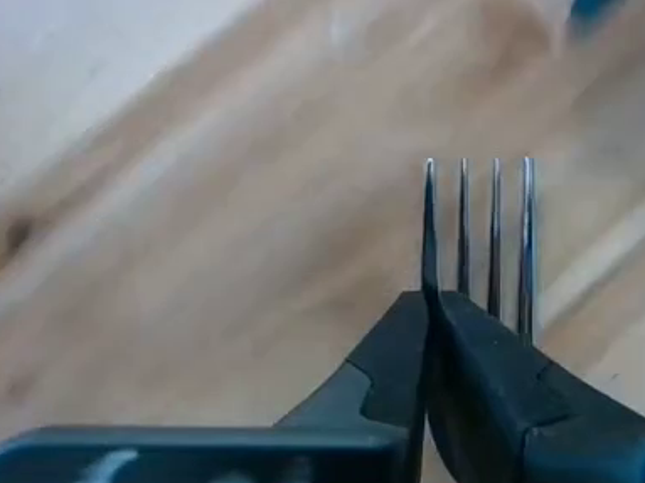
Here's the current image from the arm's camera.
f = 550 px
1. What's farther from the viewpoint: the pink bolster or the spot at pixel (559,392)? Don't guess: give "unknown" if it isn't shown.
unknown
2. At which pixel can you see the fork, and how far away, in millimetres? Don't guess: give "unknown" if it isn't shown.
(495,253), 107 millimeters
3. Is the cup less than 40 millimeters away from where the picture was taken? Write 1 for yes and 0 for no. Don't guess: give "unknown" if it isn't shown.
unknown
